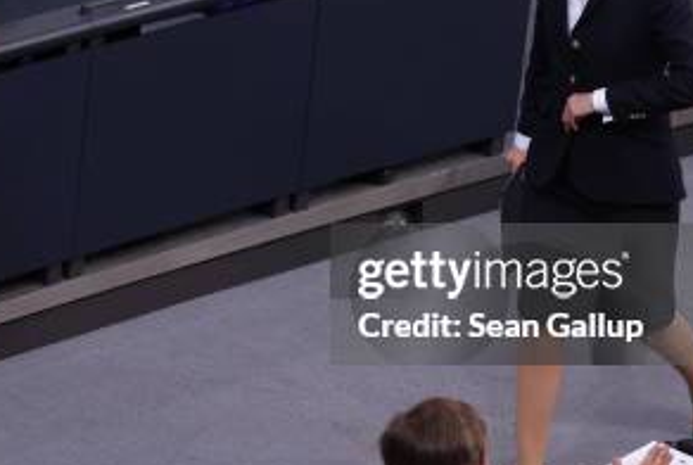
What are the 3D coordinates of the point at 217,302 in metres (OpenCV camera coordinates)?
(-0.32, 0.17, 14.72)

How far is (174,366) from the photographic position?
46.0ft

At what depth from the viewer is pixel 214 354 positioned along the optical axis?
14.2 meters

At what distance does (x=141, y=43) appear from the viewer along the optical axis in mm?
14159

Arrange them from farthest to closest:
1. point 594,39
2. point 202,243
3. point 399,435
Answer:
point 202,243 > point 594,39 > point 399,435

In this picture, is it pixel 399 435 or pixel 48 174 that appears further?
pixel 48 174

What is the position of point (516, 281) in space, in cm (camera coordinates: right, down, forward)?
(39, 11, 1365)

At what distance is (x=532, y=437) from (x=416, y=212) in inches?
119

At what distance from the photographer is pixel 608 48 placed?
1223 centimetres

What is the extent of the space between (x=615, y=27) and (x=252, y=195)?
9.35ft

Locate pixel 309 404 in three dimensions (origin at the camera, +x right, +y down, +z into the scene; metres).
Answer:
(-0.08, 0.39, 13.73)

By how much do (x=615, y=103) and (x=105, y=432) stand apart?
1801 millimetres

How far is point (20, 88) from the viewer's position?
13.8m

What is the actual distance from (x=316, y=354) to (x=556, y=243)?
5.87 feet

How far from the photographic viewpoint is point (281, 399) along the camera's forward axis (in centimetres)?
1376

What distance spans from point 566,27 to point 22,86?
1894 millimetres

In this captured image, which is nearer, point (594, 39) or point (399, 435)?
point (399, 435)

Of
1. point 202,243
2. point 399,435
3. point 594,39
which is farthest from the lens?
point 202,243

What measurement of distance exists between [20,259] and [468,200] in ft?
6.44

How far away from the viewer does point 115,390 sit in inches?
543

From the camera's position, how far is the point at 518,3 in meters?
15.6

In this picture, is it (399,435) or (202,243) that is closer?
(399,435)

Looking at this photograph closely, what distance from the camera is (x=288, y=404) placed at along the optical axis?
1372 cm
